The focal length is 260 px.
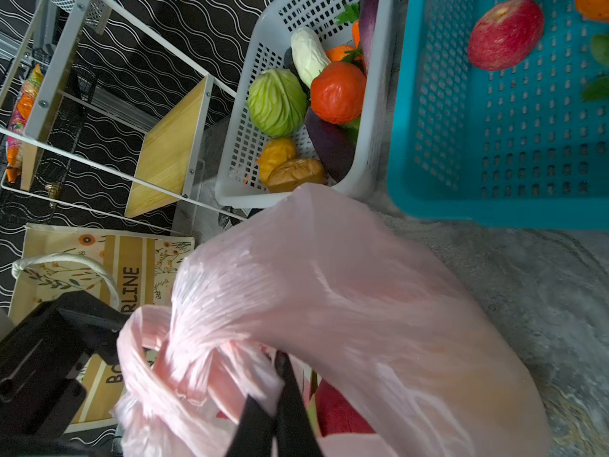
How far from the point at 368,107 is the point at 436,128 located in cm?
6.6

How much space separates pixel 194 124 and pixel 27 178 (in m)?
0.27

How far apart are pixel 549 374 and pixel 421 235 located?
0.14 m

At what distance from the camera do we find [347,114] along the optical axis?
0.34 metres

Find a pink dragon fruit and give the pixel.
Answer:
(340, 408)

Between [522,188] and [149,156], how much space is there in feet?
1.94

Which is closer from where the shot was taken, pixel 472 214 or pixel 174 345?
pixel 174 345

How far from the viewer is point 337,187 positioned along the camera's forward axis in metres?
0.25

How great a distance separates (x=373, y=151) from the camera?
0.27 m

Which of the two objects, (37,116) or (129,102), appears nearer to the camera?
(37,116)

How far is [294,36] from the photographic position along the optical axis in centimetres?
41.5

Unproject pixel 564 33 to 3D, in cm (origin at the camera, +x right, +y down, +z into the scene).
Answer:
(23.6, -16.8, 26.3)

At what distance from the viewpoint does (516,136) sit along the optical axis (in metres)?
0.27

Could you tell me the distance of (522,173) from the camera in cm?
26.1

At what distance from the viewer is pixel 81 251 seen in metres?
0.44

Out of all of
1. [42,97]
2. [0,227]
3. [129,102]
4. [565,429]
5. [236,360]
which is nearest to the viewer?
[236,360]

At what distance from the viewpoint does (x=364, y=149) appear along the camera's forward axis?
0.25m

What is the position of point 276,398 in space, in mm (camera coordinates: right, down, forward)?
(-8, 44, 71)
